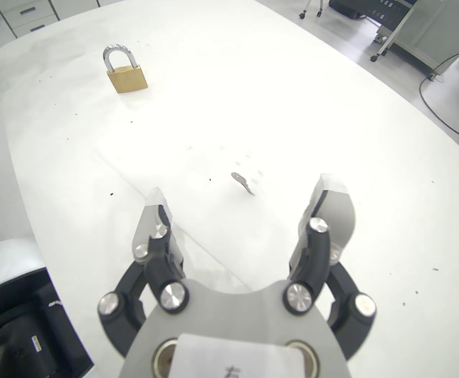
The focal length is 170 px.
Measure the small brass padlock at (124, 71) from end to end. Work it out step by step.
Physical size ≈ 6.1 cm
Endpoints: (114, 44), (131, 91)
Size in pixels = √((131 − 114)² + (91 − 44)²) = 50 px
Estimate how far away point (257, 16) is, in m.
0.402
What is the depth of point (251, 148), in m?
0.217
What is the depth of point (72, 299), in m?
0.143
